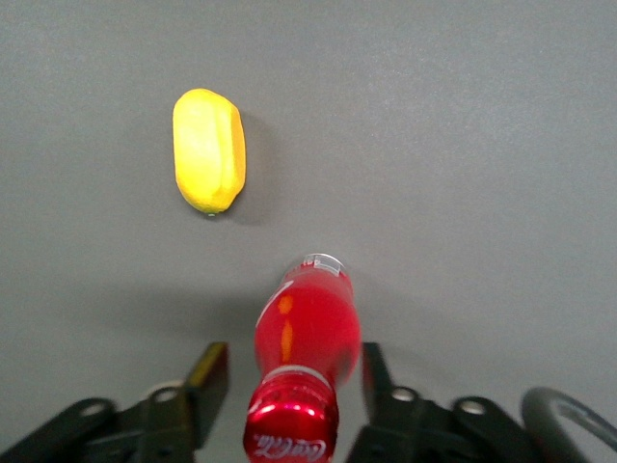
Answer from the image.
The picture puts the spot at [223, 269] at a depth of 28.5 cm.
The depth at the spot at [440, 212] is 27.7 cm.
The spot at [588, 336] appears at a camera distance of 28.4 cm.
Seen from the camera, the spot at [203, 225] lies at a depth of 28.2 cm.
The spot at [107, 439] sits 9.5 cm from the camera.
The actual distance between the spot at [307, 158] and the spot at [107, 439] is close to 21.5 cm.
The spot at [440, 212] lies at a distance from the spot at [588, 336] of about 15.2 cm.
